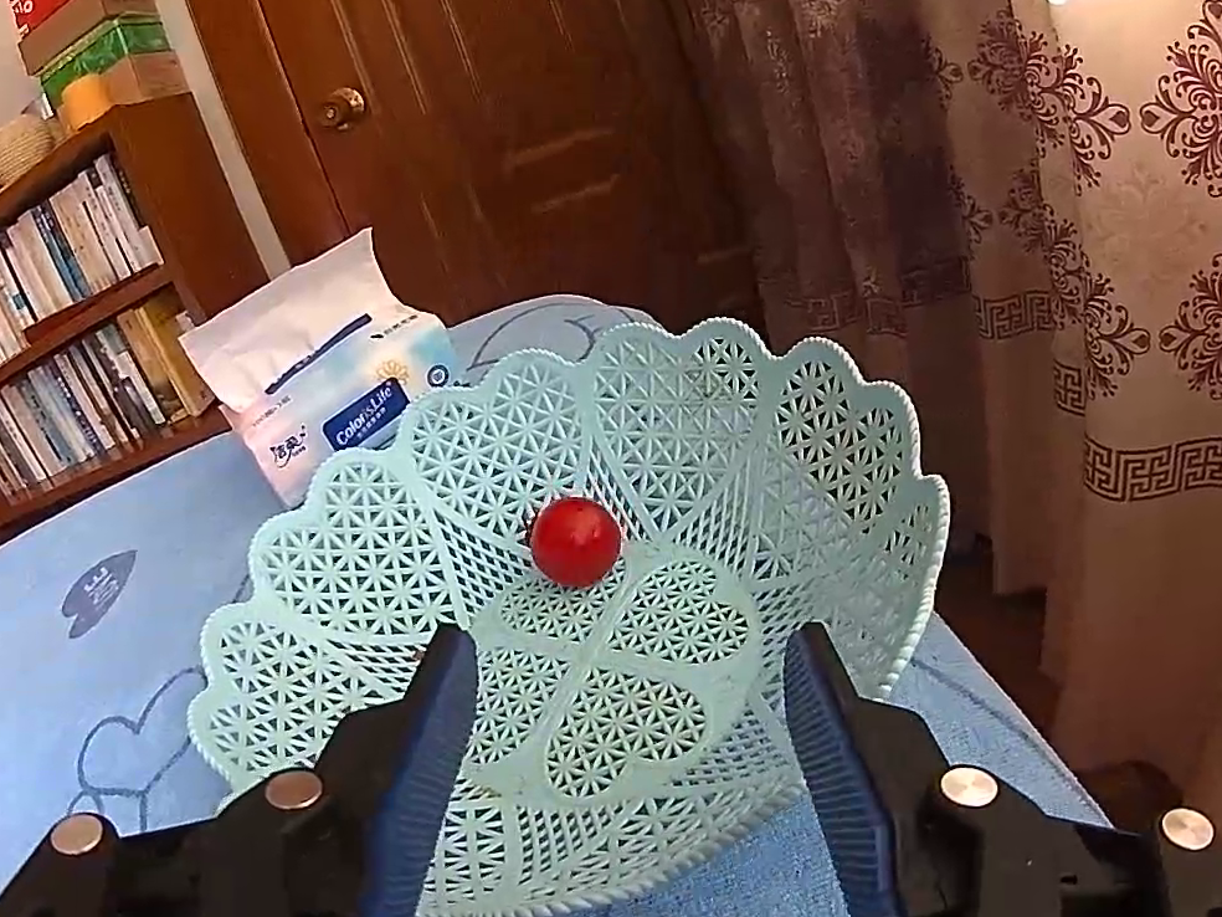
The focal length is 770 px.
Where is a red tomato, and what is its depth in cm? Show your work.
Location: (573, 537)
Endpoints: (536, 516), (611, 566)
Size in pixels = √((611 - 536)² + (566 - 516)²) = 90 px
Physical size ≈ 3.0 cm
Depth = focal length × physical size / size in pixels = 770 × 3.0 / 90 = 25.7 cm
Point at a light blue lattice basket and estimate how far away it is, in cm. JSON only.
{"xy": [766, 486], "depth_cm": 24.3}
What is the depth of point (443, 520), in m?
0.278
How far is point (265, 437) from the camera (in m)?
0.352
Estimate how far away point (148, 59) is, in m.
0.937
